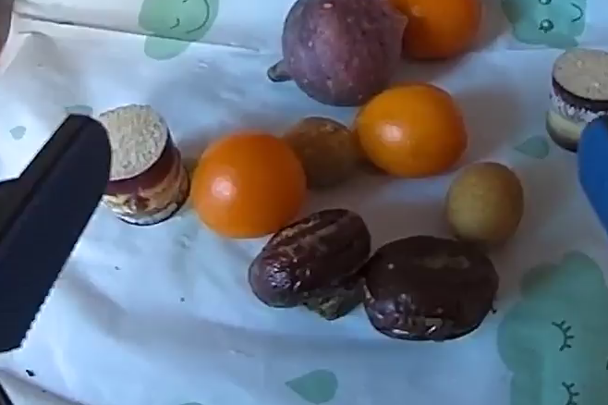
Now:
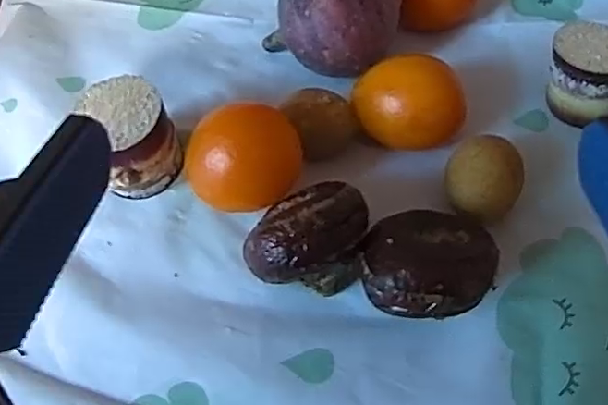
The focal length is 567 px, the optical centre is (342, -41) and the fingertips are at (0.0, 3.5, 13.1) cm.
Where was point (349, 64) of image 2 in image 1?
[352, 93]
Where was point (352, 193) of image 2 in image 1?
[354, 220]
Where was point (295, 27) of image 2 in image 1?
[299, 57]
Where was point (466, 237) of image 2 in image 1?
[466, 262]
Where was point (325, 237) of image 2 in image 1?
[328, 262]
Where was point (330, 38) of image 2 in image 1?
[333, 68]
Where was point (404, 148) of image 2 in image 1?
[406, 175]
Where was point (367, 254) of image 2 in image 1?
[368, 279]
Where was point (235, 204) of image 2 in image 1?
[240, 231]
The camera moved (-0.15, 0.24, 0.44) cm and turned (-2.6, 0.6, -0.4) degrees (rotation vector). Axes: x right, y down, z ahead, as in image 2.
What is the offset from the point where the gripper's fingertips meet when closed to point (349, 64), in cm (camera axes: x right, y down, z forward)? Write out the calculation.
In image 1: (352, 93)
Lens distortion: small
Without the rotation = (352, 93) rotated by (2.6, -0.6, 0.4) degrees = (345, 66)
Disparity in x = 345 - 349 = -4 px, too small to triangulate
Depth ≈ 21.1 cm
Right of the camera = (x - centre x) * depth / focal length = (349 - 342) * 21.1 / 567 = 0.3 cm
Down from the camera = (y - centre y) * depth / focal length = (64 - (-41)) * 21.1 / 567 = 3.9 cm
Offset = (right, down, depth) - fingertips = (0.3, 3.9, 21.1) - (0.0, 3.5, 13.1) = (0.3, 0.4, 8.0) cm
If I closed now, would that point be between the fingertips? no
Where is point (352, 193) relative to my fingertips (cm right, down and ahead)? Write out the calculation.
In image 1: (354, 220)
Lens distortion: too large to triangulate
Depth ≈ 15.2 cm
Right of the camera ≈ 0.3 cm
Down from the camera ≈ 6.7 cm
Offset = (right, down, depth) - fingertips = (0.3, 6.7, 15.2) - (0.0, 3.5, 13.1) = (0.3, 3.2, 2.1) cm
If I closed now, would that point be between the fingertips? no
